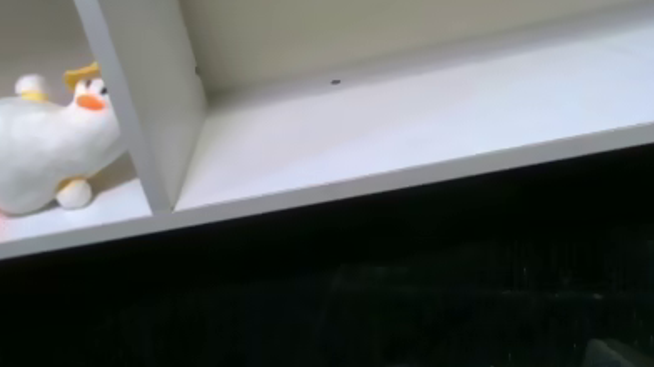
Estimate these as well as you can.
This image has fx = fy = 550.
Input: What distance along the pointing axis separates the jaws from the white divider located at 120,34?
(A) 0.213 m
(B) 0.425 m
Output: A
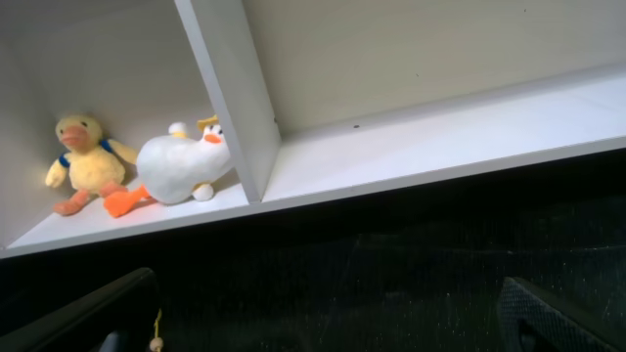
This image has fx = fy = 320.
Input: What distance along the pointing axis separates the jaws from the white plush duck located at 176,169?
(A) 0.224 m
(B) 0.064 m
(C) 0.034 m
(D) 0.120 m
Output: A
